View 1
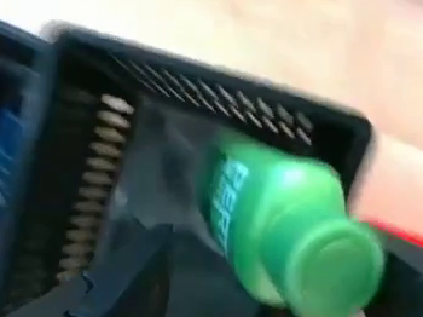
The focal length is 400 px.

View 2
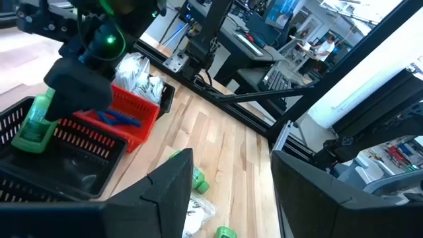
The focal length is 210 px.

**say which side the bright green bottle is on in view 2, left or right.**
Left

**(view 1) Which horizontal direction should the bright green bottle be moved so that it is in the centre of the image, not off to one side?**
Left

